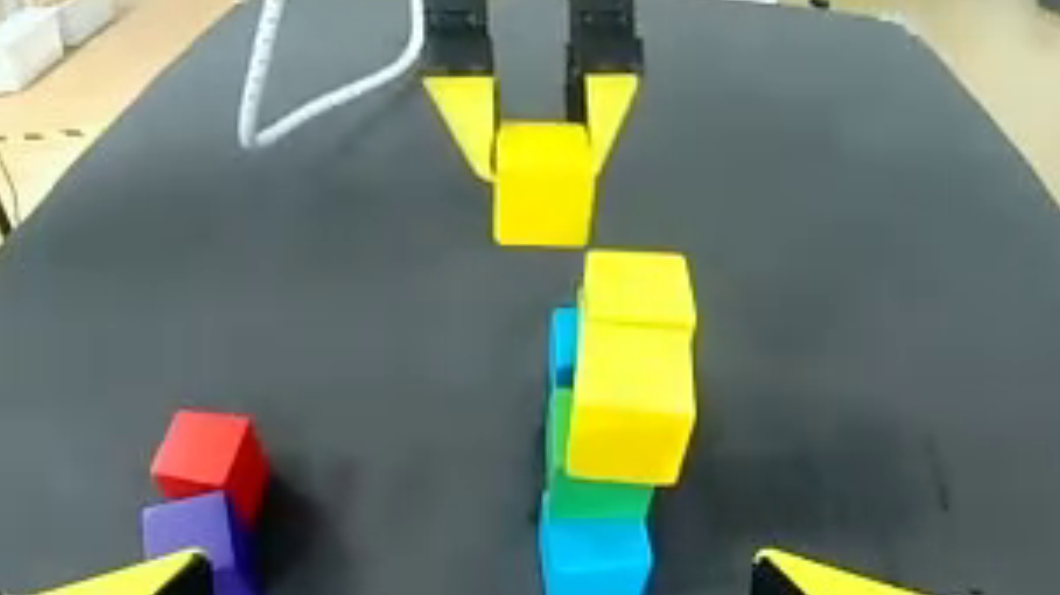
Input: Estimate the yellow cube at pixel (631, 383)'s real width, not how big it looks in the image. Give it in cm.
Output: 2.9
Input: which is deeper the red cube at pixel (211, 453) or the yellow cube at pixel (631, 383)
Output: red cube
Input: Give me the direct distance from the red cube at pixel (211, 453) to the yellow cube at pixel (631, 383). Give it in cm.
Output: 14.6
